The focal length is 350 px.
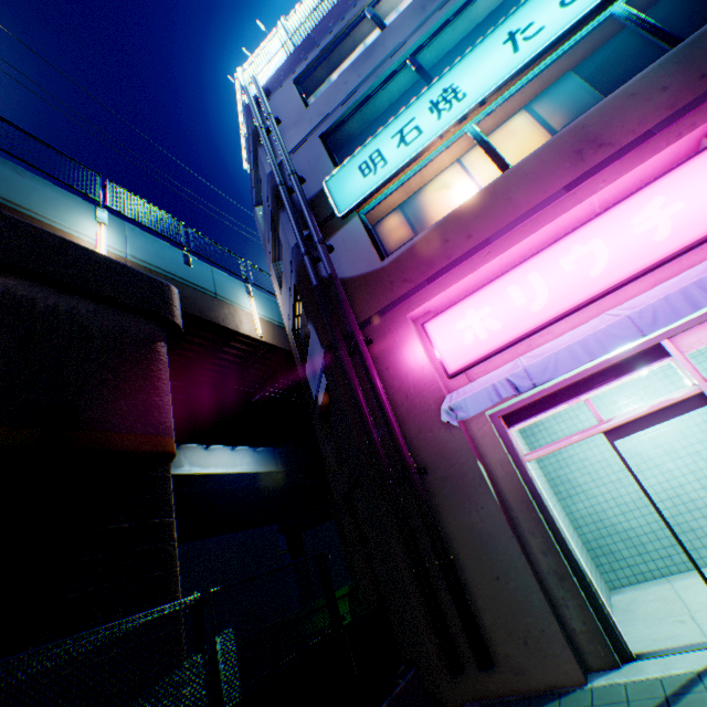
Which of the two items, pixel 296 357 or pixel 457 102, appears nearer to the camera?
pixel 457 102

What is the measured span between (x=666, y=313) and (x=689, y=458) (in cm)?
428

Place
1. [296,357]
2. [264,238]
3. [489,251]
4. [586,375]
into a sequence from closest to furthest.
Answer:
[586,375], [489,251], [296,357], [264,238]

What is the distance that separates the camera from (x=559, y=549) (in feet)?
15.6

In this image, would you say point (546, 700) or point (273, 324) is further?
point (273, 324)

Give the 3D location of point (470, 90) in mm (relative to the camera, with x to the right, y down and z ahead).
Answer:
(2272, -5136, 6891)

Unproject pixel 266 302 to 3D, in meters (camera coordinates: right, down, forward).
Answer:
(-3.47, -2.05, 14.13)

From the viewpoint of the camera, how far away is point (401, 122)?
7668 millimetres

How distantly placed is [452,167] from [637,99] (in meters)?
3.11

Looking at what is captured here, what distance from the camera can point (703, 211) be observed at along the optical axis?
15.1 ft

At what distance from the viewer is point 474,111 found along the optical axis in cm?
679

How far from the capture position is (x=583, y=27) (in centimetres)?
613

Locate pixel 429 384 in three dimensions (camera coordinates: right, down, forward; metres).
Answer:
(1.27, 0.53, 5.94)

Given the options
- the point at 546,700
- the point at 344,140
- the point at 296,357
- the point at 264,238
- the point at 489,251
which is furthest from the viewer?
the point at 264,238

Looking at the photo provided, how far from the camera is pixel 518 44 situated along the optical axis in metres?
6.55

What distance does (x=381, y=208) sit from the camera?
8062 millimetres

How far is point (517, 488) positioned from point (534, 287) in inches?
120

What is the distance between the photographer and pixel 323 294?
7.31 meters

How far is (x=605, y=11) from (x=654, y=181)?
3.56 m

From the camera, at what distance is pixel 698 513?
6.23 metres

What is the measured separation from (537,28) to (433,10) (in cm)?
301

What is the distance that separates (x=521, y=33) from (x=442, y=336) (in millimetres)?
5886

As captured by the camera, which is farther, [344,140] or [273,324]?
[273,324]
